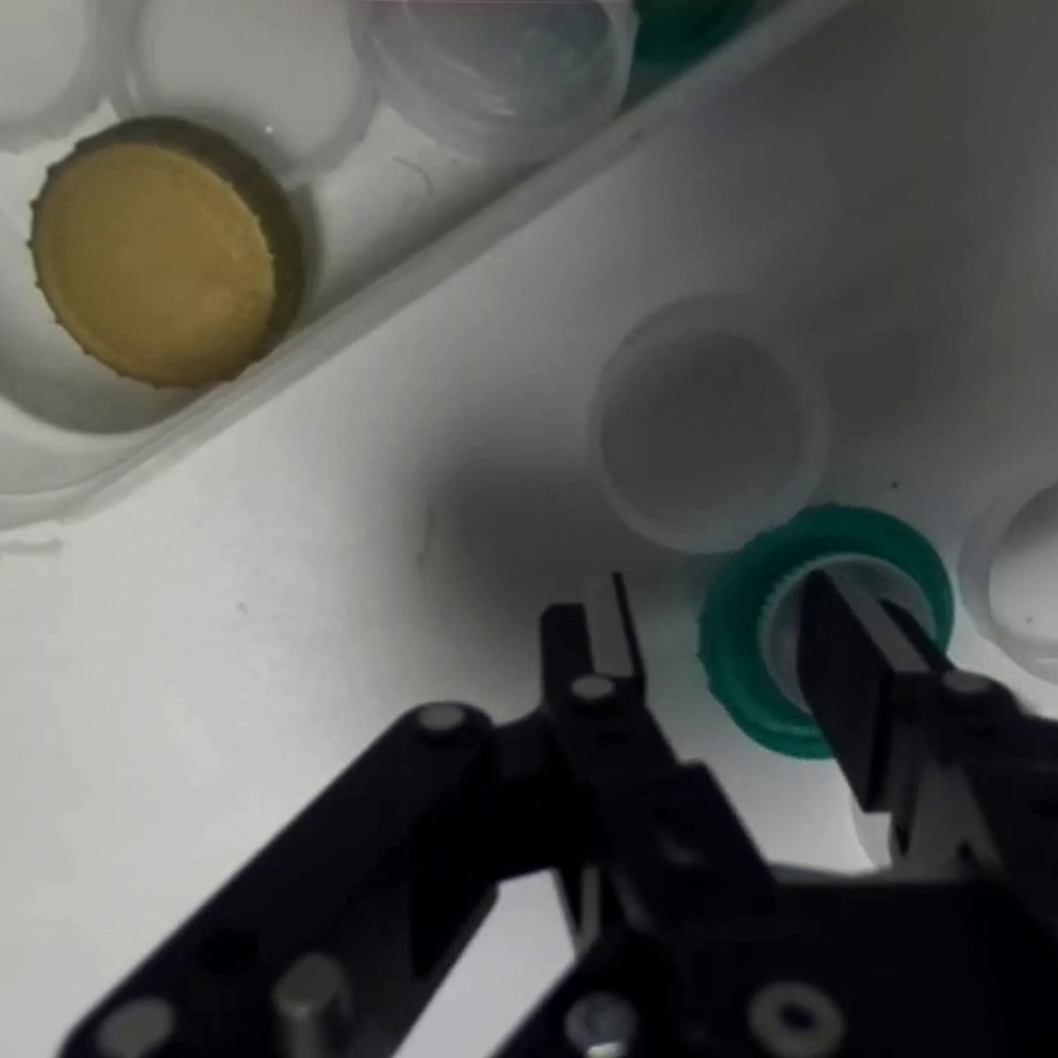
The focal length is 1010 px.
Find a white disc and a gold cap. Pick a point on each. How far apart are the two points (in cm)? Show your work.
White disc: pixel (709, 428), depth ~ 17.6 cm
Gold cap: pixel (152, 250), depth ~ 14.6 cm
Difference in the image plane ~ 8.9 cm
Depth difference = 17.6 - 14.6 = 3.0 cm
Distance = sqrt(difference in the image plane**2 + depth difference**2) = sqrt(8.9**2 + 3.0**2) = 9.4 cm
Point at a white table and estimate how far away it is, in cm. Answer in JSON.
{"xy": [41, 822], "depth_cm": 18.3}
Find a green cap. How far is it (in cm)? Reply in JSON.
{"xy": [754, 619], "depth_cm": 17.4}
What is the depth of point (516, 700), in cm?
18.4
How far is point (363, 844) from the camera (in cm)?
9.9
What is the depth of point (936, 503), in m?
0.18
